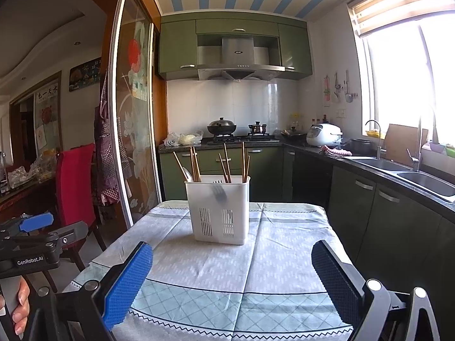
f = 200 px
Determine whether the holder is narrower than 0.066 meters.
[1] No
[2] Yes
1
